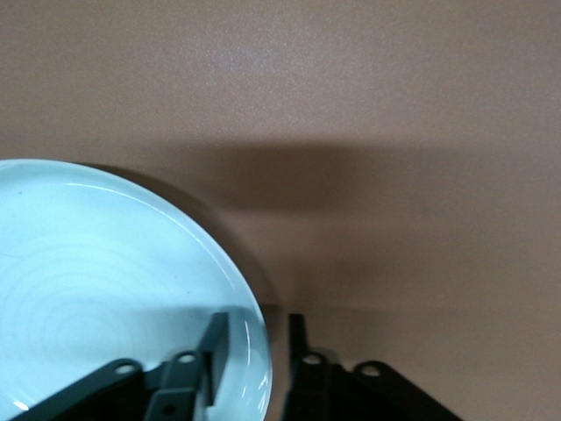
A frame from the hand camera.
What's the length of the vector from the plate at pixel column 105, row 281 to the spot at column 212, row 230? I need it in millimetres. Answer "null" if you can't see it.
54 millimeters
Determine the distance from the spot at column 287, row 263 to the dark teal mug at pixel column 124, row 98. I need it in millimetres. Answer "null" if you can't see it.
null
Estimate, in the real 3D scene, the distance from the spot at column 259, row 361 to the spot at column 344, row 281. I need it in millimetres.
54 millimeters
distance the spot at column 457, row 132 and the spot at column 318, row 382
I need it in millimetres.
110 millimeters
